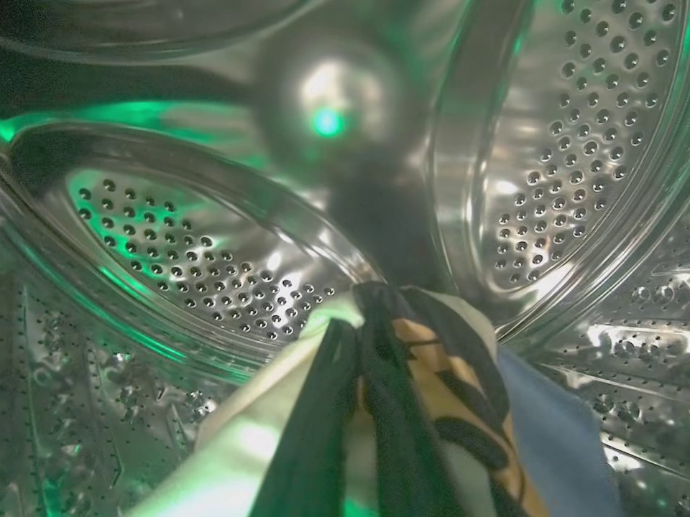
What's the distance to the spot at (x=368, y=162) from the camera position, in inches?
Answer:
10.0 in
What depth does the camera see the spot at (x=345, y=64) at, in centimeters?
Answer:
22.1 cm
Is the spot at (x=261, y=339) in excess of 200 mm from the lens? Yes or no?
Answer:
yes
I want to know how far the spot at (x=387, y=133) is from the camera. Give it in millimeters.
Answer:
242 mm
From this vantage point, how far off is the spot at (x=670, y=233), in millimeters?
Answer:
222 mm
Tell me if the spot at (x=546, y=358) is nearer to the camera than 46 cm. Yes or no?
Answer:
yes
